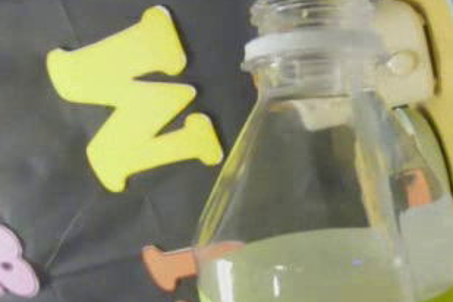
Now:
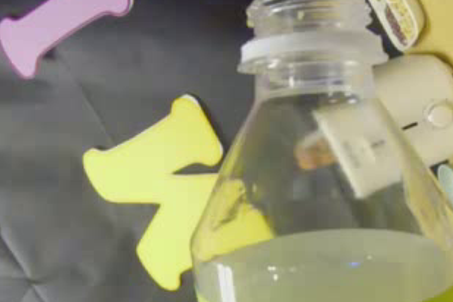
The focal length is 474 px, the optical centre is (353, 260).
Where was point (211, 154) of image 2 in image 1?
[175, 67]
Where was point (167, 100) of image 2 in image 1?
[140, 9]
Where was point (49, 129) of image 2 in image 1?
[18, 28]
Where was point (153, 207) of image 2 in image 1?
[108, 109]
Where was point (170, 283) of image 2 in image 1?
[115, 185]
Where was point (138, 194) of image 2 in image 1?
[96, 95]
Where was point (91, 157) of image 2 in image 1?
[55, 56]
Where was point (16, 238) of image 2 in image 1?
out of view
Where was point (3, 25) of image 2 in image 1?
out of view
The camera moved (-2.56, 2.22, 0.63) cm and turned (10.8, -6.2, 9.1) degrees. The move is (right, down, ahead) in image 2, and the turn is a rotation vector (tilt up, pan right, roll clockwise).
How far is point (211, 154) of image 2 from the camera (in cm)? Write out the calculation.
Same point in image 1: (175, 67)
Lens distortion: too large to triangulate
Depth by eye ≈ 77.5 cm
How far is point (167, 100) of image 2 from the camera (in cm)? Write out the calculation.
Same point in image 1: (140, 9)
Lens distortion: too large to triangulate
Depth by eye ≈ 72.6 cm
